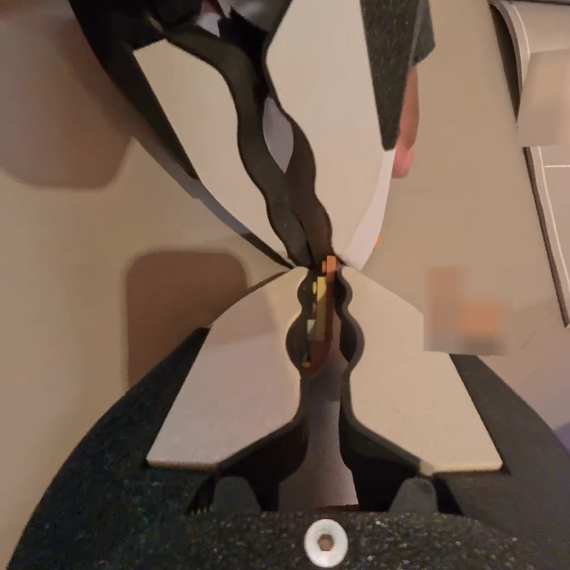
farther one between the point at 294,541 and the point at 289,162 - The point at 289,162.
the point at 428,107 distance from lens - 7 in.
the point at 47,78 camera range - 7 in.
viewer distance to the point at 32,80 - 7 in.
the point at 49,279 camera distance - 6 in.
the point at 84,241 distance from lens - 6 in.
Distance (the point at 47,78, the point at 294,541) - 8 in.
d(the point at 84,241, the point at 32,80) - 3 in.
